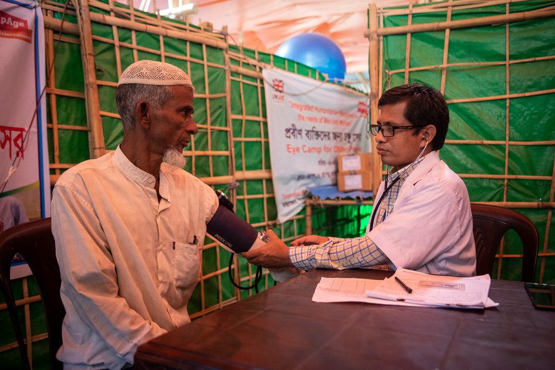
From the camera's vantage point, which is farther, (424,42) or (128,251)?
(424,42)

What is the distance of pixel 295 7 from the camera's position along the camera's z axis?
6055 mm

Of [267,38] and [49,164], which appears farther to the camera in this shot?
[267,38]

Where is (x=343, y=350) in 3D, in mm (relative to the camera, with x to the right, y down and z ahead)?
(149, 374, 928)

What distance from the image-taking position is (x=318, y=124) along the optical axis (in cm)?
524

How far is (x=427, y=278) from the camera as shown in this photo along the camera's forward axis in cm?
145

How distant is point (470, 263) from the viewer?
69.5 inches

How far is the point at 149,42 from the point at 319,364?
9.71 ft

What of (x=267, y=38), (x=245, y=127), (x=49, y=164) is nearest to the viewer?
(x=49, y=164)

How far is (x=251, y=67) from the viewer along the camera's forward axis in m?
4.35

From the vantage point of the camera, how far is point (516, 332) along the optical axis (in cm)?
102

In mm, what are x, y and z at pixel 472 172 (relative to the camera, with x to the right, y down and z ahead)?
(1720, -106, 3615)

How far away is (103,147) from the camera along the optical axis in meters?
2.74

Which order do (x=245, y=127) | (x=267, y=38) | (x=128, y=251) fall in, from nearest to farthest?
(x=128, y=251), (x=245, y=127), (x=267, y=38)

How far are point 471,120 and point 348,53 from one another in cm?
577

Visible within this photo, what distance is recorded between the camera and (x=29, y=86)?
7.89 ft

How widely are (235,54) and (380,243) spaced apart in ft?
9.92

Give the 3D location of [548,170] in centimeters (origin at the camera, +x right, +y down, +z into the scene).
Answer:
(225, -12, 341)

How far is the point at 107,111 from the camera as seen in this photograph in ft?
9.34

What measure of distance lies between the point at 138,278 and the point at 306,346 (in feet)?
2.94

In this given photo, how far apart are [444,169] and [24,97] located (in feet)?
7.60

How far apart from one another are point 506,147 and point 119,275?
129 inches

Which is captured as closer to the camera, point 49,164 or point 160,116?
point 160,116
